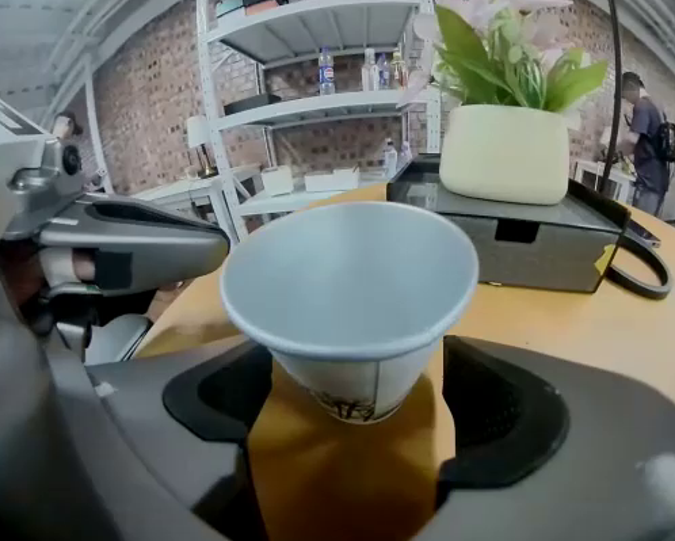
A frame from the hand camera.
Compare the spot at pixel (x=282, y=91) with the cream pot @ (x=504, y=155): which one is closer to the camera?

It looks like the cream pot @ (x=504, y=155) is nearer.

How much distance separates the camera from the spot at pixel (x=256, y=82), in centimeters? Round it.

About 95 cm.

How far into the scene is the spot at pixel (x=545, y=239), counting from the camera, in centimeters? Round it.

The spot at pixel (x=545, y=239) sits about 10 cm away.

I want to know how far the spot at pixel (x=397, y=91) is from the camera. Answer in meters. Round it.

It's roughly 0.54 m from the lens.

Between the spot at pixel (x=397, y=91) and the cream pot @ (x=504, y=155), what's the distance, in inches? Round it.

28 in

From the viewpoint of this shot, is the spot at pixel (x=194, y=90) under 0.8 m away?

no

